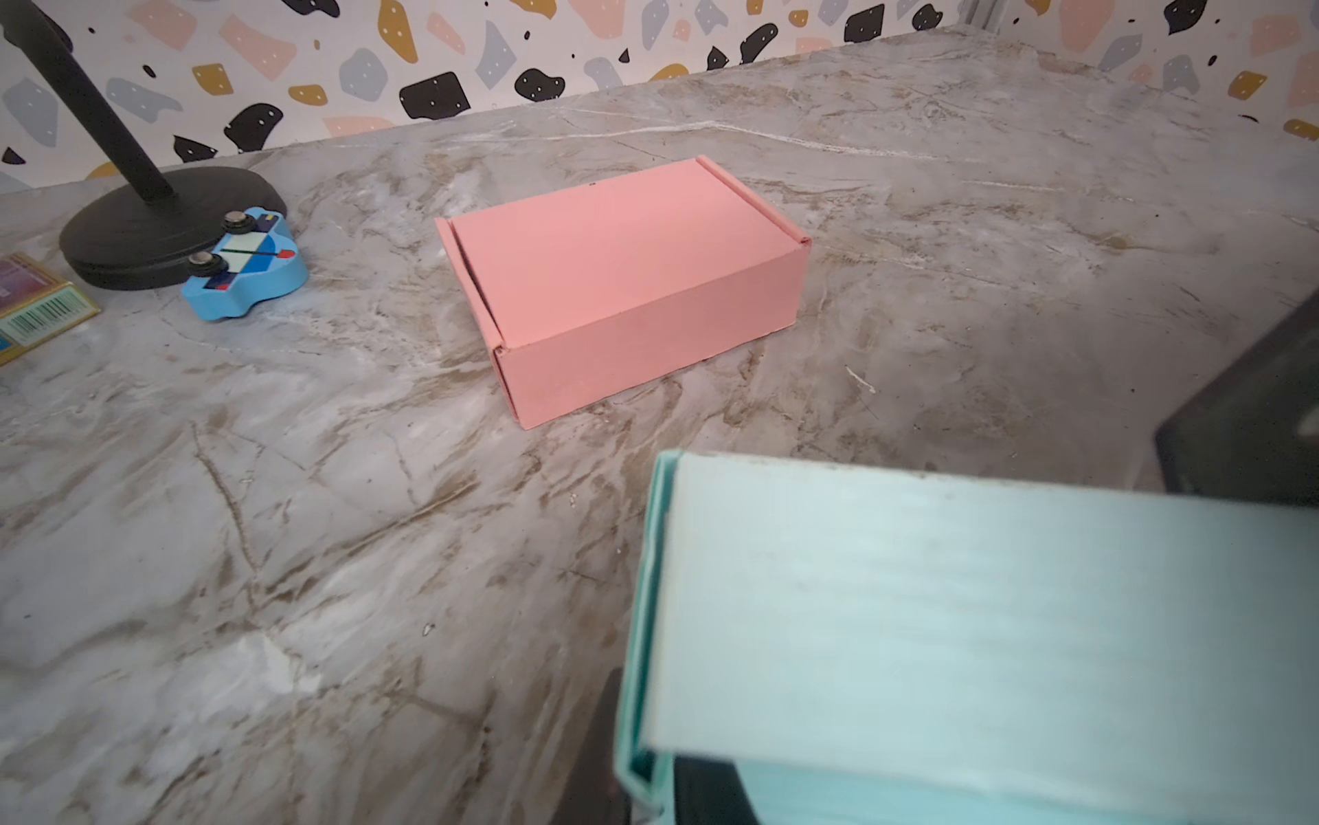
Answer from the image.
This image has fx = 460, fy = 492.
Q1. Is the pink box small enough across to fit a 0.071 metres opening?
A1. no

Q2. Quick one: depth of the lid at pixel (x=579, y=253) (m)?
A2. ~0.212 metres

